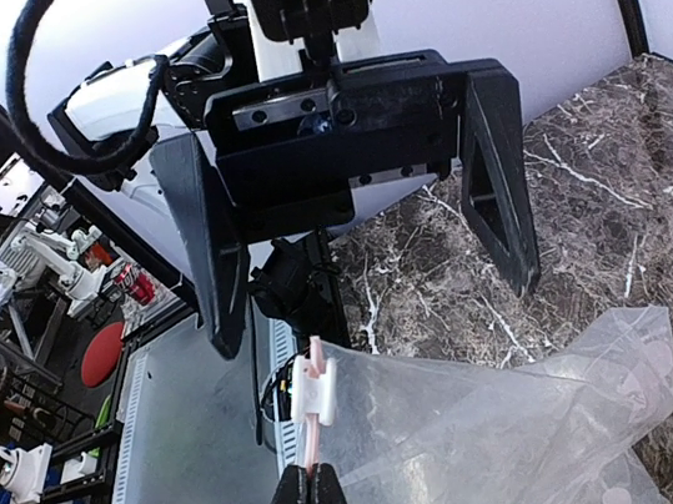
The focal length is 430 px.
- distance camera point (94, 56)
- Roughly 21 inches
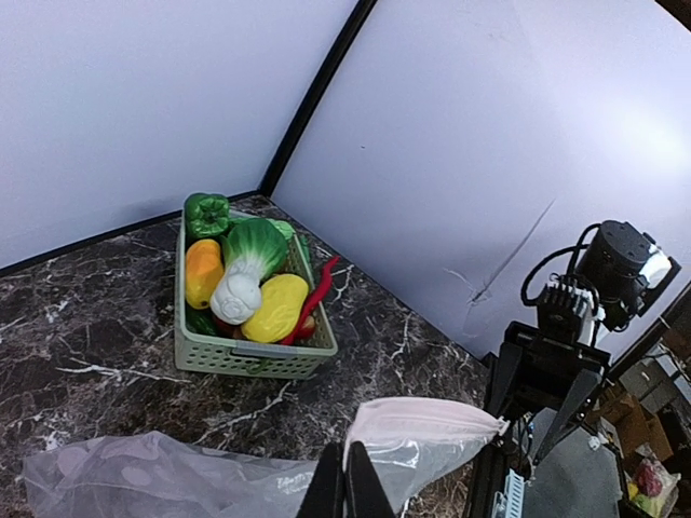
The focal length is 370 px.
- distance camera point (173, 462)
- Roughly 13 inches
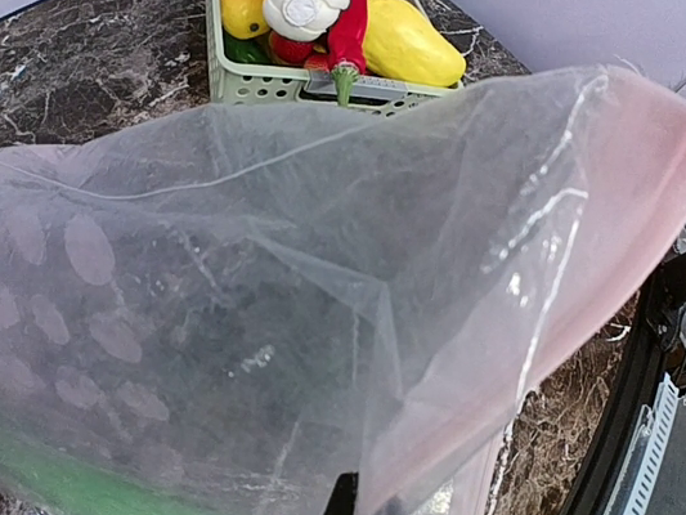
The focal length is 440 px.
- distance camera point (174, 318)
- Roughly 10 inches
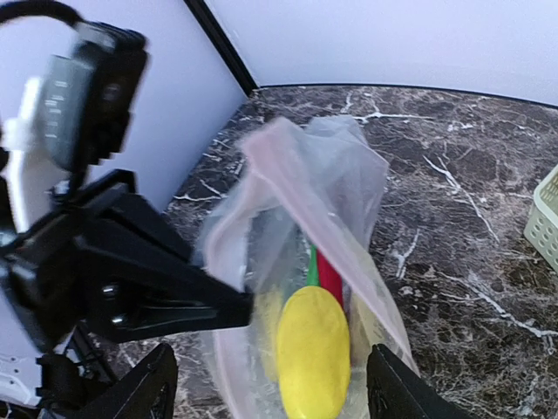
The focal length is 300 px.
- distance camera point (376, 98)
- Roughly 20 inches
